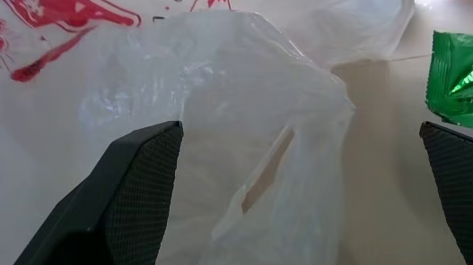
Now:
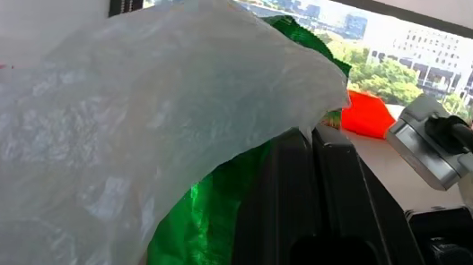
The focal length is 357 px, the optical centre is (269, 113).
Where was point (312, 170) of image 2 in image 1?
on the gripper
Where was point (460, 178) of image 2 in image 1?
out of view
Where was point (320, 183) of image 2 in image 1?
on the gripper
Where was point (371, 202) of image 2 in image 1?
on the gripper
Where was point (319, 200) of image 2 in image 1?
on the gripper
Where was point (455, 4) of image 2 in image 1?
out of view
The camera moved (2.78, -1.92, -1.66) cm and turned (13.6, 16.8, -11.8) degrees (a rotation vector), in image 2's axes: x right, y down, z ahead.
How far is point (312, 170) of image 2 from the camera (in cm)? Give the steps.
In image 1: it moves with the camera, so can't triangulate
Estimated depth ≈ 7.2 cm
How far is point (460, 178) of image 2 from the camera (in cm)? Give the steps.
In image 1: out of view, so can't triangulate
Estimated depth ≈ 14.5 cm
